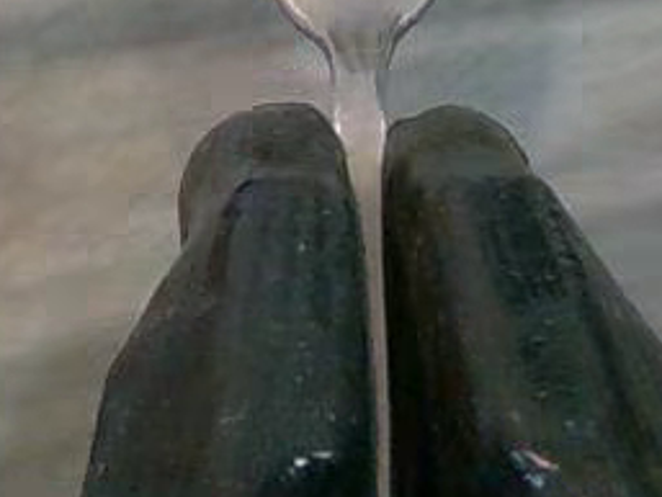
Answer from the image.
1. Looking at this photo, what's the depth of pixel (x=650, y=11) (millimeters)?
Close to 159mm.
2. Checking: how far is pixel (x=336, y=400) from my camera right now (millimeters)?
Maybe 63mm.
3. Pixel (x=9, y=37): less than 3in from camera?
No.
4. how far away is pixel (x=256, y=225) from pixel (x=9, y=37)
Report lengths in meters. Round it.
Approximately 0.11m.
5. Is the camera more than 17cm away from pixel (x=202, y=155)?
No.
